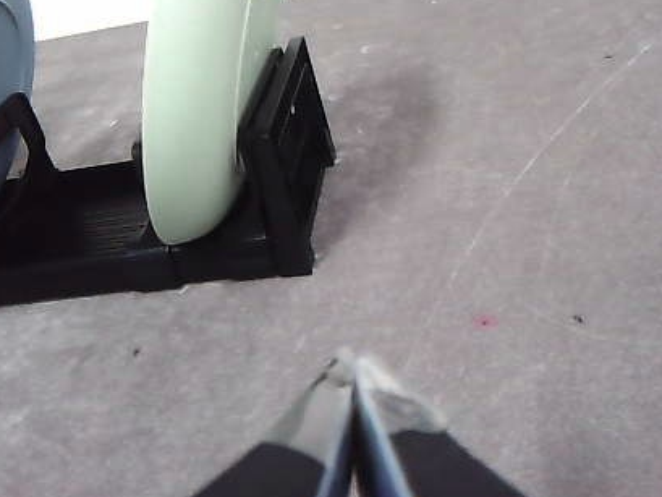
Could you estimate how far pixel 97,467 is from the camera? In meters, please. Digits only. 0.289
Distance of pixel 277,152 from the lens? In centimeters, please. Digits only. 32.9
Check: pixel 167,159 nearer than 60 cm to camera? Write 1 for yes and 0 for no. 1
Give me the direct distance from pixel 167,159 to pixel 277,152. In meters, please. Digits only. 0.058
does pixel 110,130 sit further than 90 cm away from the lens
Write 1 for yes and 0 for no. 0
